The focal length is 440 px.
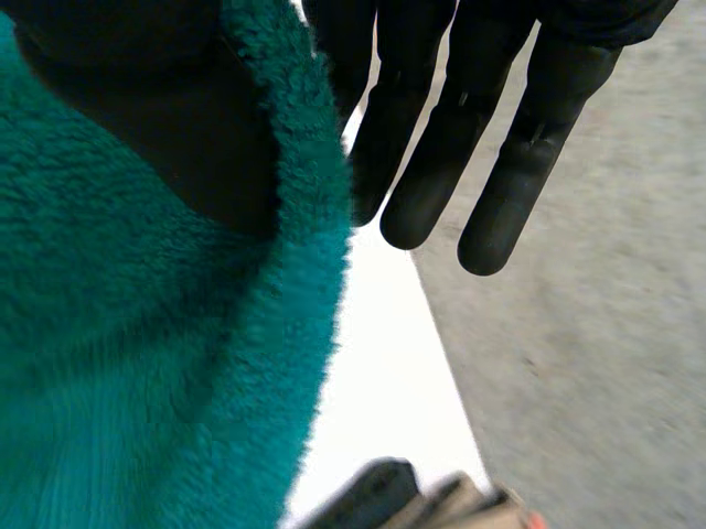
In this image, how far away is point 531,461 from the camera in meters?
0.582

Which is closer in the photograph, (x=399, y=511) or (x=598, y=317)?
(x=399, y=511)

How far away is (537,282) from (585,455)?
227 millimetres

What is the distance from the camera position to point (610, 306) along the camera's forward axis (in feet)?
1.714

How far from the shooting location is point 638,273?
50.6 centimetres

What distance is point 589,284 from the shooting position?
0.532m

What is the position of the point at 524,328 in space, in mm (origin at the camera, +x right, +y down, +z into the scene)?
(233, 90, 576)

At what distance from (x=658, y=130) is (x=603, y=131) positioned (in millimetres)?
53

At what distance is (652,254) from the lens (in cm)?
49.7

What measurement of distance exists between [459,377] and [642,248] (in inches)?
11.28

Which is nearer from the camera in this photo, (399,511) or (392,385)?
(399,511)

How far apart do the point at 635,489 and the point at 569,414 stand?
107 millimetres

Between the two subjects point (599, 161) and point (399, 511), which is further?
point (599, 161)

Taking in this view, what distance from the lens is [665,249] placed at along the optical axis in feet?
1.609

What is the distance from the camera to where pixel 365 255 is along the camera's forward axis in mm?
528

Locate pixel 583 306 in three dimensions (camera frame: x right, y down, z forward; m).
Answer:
(0.291, 0.057, 0.538)

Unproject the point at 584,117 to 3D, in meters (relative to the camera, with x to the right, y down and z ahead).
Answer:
(0.285, -0.174, 0.523)

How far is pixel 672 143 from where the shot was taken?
0.481m

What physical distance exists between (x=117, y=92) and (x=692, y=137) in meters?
0.588

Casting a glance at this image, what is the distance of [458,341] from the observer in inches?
24.53

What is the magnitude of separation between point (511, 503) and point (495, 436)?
354 mm
